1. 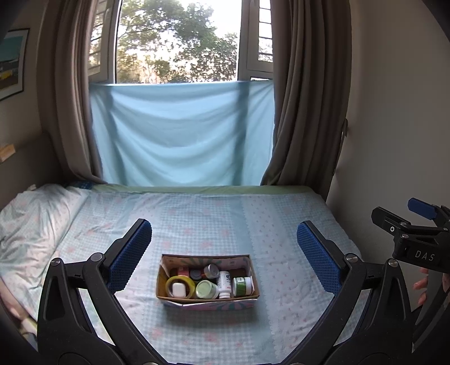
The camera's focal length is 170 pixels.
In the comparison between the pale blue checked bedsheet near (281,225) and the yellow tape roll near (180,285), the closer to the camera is the yellow tape roll.
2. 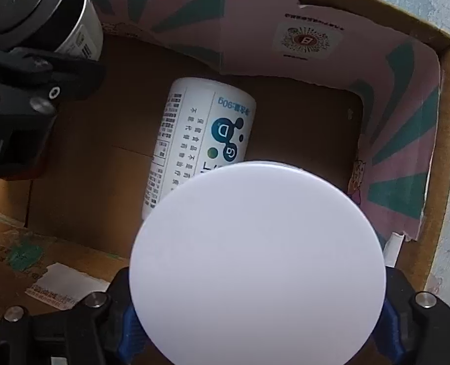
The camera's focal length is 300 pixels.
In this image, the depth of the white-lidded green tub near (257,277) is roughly 68 mm.
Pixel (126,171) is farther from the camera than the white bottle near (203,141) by 46 mm.
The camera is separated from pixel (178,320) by 71 mm.
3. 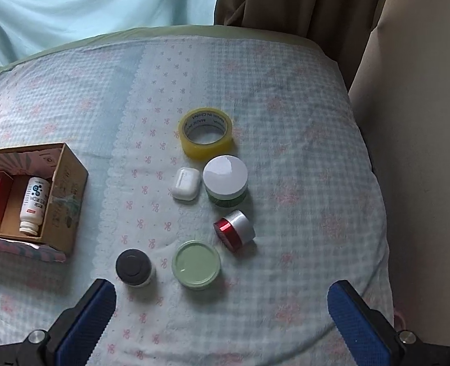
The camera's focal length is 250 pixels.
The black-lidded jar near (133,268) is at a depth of 326 mm.
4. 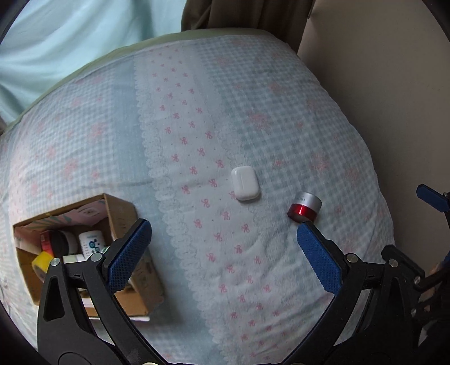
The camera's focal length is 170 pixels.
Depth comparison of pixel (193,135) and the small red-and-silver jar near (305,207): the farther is pixel (193,135).
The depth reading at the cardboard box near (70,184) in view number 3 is 374 mm.
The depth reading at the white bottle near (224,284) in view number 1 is 503 mm.
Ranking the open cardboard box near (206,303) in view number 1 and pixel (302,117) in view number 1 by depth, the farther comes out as pixel (302,117) in view number 1.
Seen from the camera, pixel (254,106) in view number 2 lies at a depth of 158 mm.
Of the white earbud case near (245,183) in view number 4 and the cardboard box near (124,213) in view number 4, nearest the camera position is the cardboard box.
